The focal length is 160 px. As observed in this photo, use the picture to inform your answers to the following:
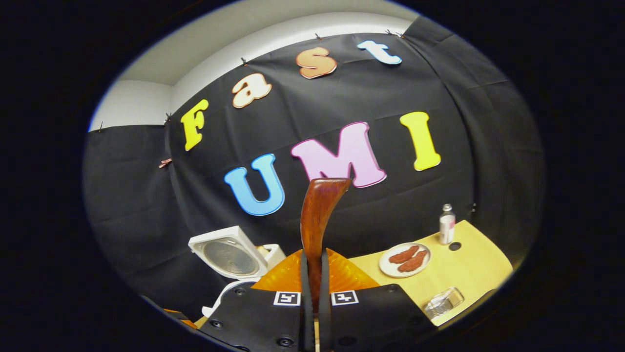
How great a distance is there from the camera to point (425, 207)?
605 mm

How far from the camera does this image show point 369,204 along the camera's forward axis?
654 mm

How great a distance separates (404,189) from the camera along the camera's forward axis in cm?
61.9

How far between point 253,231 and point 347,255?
0.524m

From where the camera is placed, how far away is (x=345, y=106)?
61.9 centimetres

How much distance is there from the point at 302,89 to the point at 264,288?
80.4 cm

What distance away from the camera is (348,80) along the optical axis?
23.54 inches

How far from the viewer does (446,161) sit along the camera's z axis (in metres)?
0.559

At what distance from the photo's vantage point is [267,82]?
0.656 meters

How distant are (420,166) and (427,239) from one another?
375 mm

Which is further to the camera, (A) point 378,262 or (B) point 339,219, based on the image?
(B) point 339,219

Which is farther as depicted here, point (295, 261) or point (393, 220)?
point (393, 220)

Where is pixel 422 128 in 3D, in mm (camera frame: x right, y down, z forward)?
(512, -272, 567)

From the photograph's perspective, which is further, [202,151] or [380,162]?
[202,151]

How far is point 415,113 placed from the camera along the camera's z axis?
1.842 ft

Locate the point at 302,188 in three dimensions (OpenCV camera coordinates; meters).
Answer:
(-0.051, 0.047, 0.700)

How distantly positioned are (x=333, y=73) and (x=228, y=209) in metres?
0.986
